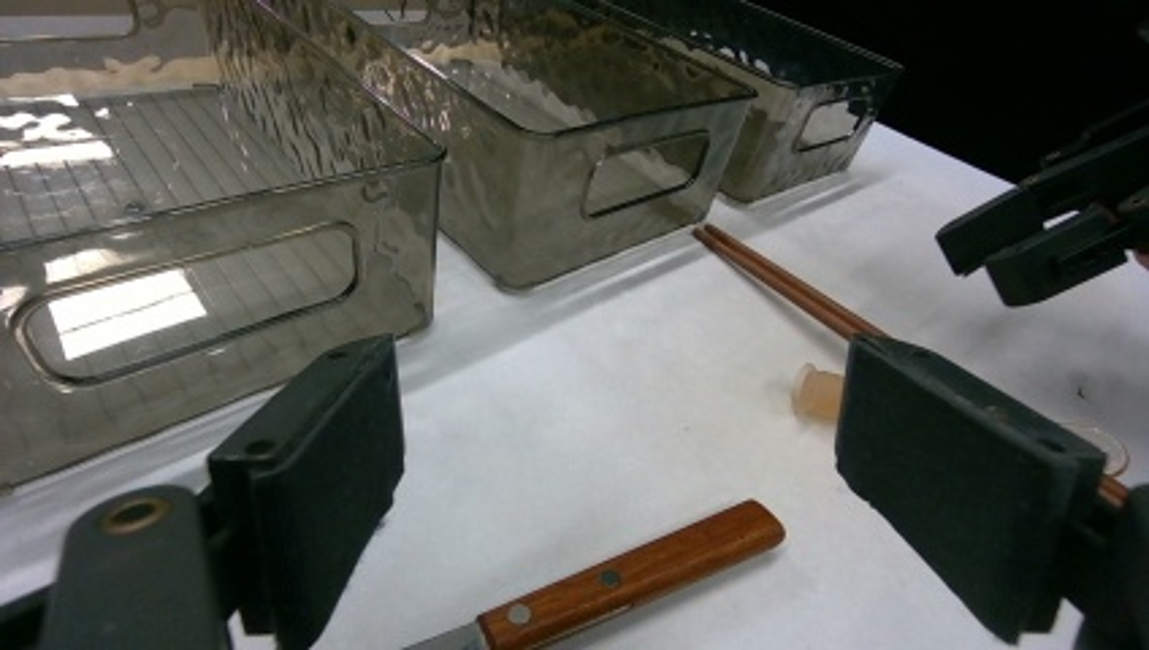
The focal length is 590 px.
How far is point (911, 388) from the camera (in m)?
0.081
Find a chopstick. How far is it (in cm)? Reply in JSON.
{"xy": [811, 301], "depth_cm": 28.8}
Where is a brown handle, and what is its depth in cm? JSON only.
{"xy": [733, 534], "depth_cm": 18.0}
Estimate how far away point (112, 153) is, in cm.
28.8
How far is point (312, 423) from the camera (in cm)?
6.5
